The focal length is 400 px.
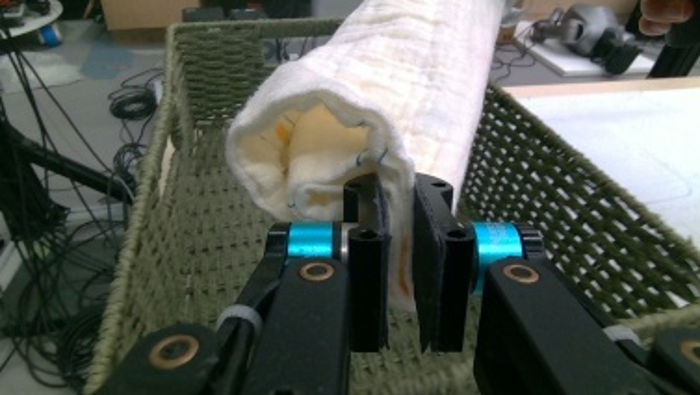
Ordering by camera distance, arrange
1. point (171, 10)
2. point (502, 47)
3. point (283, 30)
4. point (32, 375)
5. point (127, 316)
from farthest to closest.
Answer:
point (502, 47), point (171, 10), point (32, 375), point (283, 30), point (127, 316)

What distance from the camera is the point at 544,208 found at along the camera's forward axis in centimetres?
27.9

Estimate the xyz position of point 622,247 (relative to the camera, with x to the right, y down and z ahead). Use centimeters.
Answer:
(15.3, 2.8, 22.3)

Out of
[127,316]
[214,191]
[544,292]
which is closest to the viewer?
[544,292]

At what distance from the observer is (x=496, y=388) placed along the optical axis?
0.232 feet

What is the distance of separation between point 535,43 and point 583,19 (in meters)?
0.283

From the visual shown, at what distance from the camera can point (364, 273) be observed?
8.3cm

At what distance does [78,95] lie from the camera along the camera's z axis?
1846mm

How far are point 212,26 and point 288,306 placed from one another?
40.2 cm

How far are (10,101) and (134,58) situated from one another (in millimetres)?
607

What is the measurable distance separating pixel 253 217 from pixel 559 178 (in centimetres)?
24.4

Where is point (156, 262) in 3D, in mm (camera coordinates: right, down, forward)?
(-109, 37, 230)

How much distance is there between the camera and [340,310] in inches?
2.45

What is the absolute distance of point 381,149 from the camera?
0.115 metres

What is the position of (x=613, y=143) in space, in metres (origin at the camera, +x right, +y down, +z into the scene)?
(0.329, -0.067, 0.495)

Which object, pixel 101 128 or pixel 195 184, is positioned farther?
pixel 101 128

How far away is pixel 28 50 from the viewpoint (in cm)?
213.4

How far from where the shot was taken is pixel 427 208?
93 mm

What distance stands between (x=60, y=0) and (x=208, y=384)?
319.7 centimetres

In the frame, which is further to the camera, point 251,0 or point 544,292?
point 251,0

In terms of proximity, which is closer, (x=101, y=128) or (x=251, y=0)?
(x=101, y=128)

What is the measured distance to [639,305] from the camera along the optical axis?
0.707ft

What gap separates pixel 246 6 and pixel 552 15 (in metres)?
1.991
